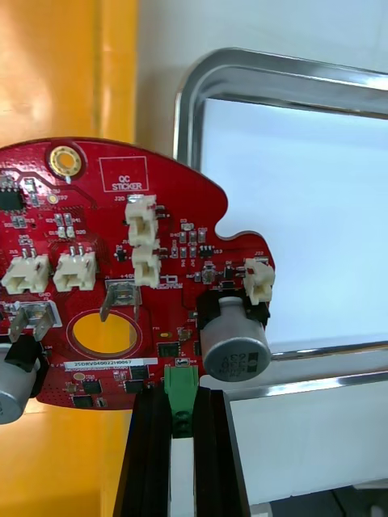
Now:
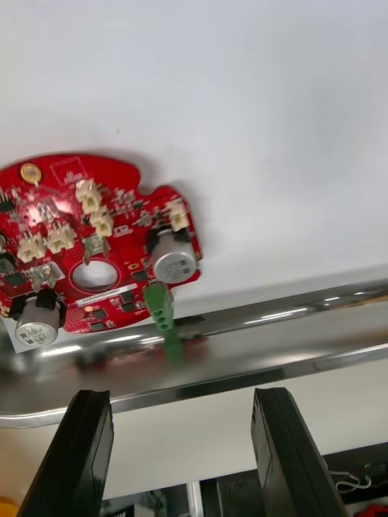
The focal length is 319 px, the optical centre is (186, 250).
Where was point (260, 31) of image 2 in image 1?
[335, 229]
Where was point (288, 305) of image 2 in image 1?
[328, 350]
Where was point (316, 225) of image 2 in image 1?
[344, 307]
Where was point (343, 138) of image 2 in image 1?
[358, 270]
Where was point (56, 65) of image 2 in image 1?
[267, 228]
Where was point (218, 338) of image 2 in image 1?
[296, 363]
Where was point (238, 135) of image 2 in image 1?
[321, 263]
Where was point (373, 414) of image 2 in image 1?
[362, 447]
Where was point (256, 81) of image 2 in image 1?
[331, 244]
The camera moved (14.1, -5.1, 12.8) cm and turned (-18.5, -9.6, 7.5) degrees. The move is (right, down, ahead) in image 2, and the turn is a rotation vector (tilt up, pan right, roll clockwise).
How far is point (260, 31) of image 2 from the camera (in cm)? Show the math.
Match in image 1: (335, 229)
Lens distortion: small
Corrected for the turn = (335, 229) rotated by (18.5, 9.6, -7.5) degrees = (413, 83)
Parallax in x = 413 - 260 = 153 px
Pixels from centre = 413 - 186 = 227 px
Depth = (focal length * move right - pixels from centre * move ahead) / parallax = (319 * 14.1 - 227 * 12.8) / 153 = (4497.9 - 2905.6) / 153 = 1592.3 / 153 = 10.4 cm
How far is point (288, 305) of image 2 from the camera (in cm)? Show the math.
Match in image 1: (328, 350)
Lens distortion: small
Corrected for the turn = (328, 350) rotated by (18.5, 9.6, -7.5) degrees = (397, 224)
Parallax in x = 397 - 288 = 109 px
Pixels from centre = 397 - 186 = 211 px
Depth = (focal length * move right - pixels from centre * move ahead) / parallax = (319 * 14.1 - 211 * 12.8) / 109 = (4497.9 - 2700.8) / 109 = 1797.1 / 109 = 16.5 cm
